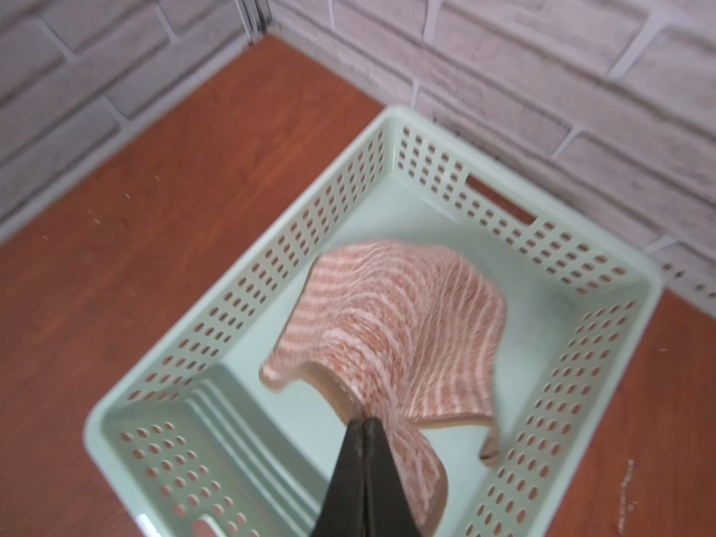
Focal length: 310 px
<question>Which one is closer up, the spot at pixel [83, 81] or the spot at pixel [515, 317]?
(1) the spot at pixel [515, 317] (2) the spot at pixel [83, 81]</question>
<answer>(1) the spot at pixel [515, 317]</answer>
<question>The spot at pixel [23, 406] vs the spot at pixel [618, 498]: how much deeper into the scene is the first?
(1) 4.6 inches (2) 2.2 inches (3) 1.1 inches</question>
<answer>(2) 2.2 inches</answer>
<question>Report the point-to-point distance between the spot at pixel [472, 43] and the spot at pixel [618, 498].
(1) 7.0 inches (2) 15.6 inches (3) 10.5 inches (4) 23.3 inches</question>
<answer>(2) 15.6 inches</answer>
<question>Check whether the spot at pixel [472, 43] lies at a greater depth than the spot at pixel [192, 263].
(1) No (2) Yes</question>
<answer>(1) No</answer>
<question>Would you say the spot at pixel [254, 16] sits under 8 inches away from the camera?
(1) No (2) Yes</question>
<answer>(1) No</answer>
<question>Now find how far the spot at pixel [192, 263] is from the spot at pixel [83, 81].
(1) 17.2 inches (2) 11.0 inches (3) 7.0 inches</question>
<answer>(2) 11.0 inches</answer>
